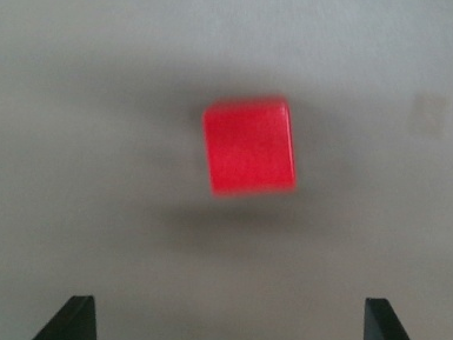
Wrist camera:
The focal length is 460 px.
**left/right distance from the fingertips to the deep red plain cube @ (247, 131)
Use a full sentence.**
Relative to the jaws, the side-to-side position of the deep red plain cube @ (247, 131) is 0.3 cm right.

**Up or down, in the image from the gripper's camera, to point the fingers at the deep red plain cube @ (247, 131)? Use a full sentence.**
Aiming the end effector at the deep red plain cube @ (247, 131) requires, in the camera image, a move up.

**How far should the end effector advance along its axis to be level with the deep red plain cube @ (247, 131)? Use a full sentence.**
The forward distance from the fingertips along the gripper's axis to the deep red plain cube @ (247, 131) is 10.3 cm.

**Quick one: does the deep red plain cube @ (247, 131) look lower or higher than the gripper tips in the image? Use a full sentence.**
The deep red plain cube @ (247, 131) is higher in the image.

